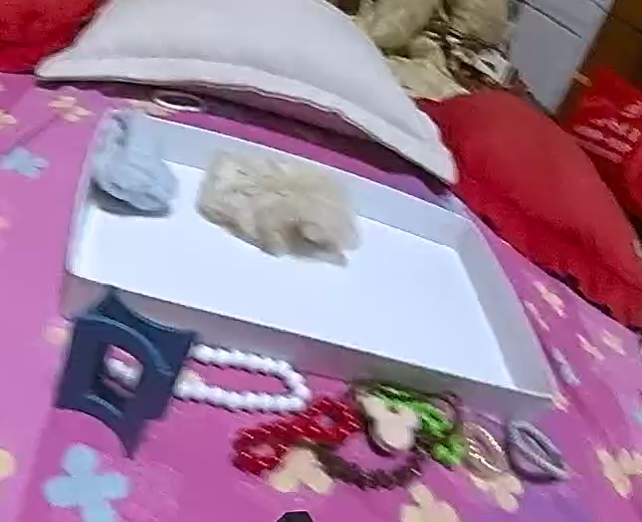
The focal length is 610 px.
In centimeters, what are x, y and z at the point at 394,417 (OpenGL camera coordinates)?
(4.4, -8.5, -33.9)

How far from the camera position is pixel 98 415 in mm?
264

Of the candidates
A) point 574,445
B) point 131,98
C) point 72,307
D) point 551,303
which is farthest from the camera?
point 551,303

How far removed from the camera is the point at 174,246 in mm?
389

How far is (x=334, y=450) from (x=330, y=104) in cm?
36.9

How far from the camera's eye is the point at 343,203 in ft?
1.517

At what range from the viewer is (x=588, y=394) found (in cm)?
50.0

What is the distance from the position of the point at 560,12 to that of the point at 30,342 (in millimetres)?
1456

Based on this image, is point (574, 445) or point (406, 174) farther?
point (406, 174)

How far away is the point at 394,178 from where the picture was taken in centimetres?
63.6

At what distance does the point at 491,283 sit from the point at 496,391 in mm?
144

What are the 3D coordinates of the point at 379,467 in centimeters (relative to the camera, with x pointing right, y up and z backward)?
(3.5, -10.9, -32.0)

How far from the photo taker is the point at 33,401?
256 mm

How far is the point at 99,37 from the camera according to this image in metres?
0.521

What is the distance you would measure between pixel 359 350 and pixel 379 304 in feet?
0.329

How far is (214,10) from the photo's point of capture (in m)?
0.575

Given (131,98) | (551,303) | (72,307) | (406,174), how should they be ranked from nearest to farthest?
(72,307) → (131,98) → (551,303) → (406,174)

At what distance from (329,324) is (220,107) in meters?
0.299

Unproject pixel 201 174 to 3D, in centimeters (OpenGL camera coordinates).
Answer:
(-9.1, 6.8, -47.4)

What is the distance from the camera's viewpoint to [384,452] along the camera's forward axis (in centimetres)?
33.5

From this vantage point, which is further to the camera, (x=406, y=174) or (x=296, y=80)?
(x=406, y=174)

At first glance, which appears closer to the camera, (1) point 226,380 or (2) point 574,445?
(1) point 226,380

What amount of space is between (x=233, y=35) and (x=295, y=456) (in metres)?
0.416
